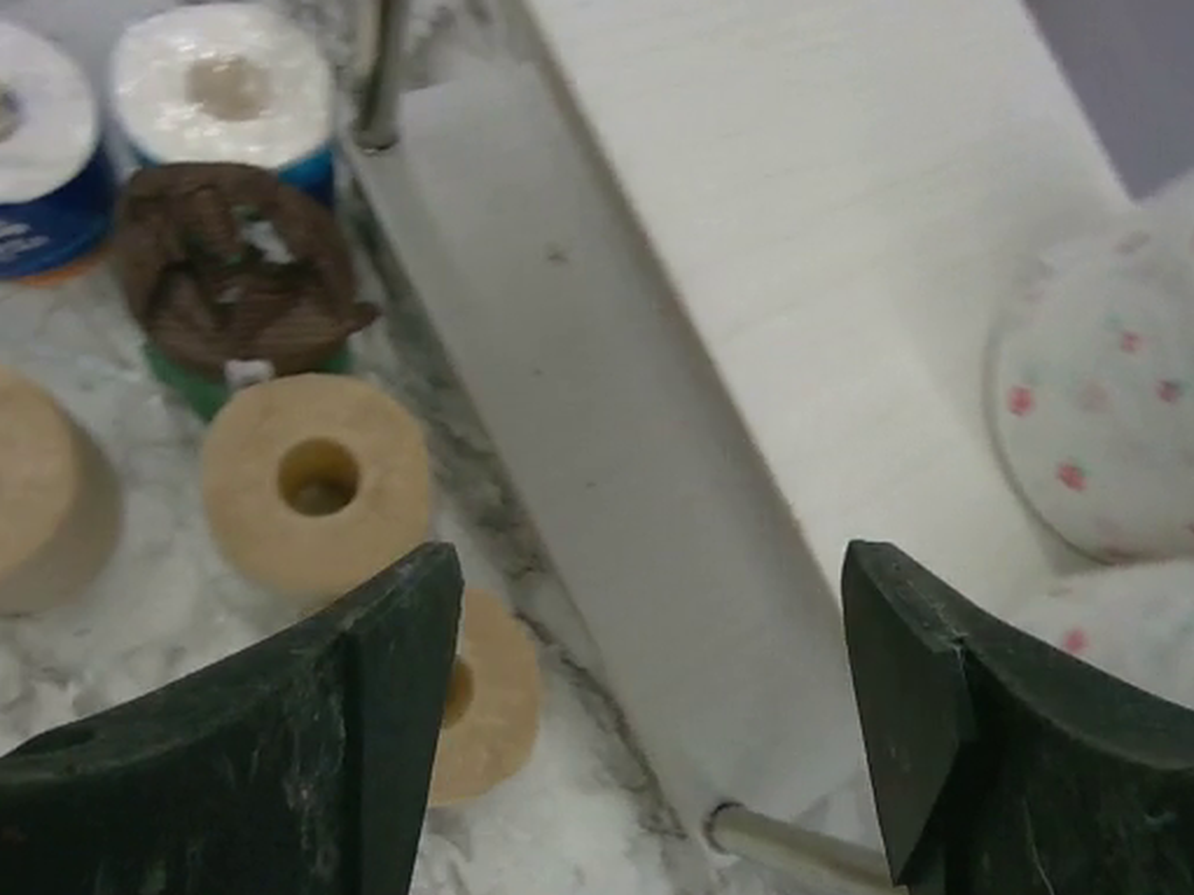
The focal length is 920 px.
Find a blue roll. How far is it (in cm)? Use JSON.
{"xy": [26, 169], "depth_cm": 44.4}
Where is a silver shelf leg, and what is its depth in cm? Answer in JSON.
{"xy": [842, 870], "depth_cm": 38.8}
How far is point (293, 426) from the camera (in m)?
0.46
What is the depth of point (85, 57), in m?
0.56
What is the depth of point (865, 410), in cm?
28.7
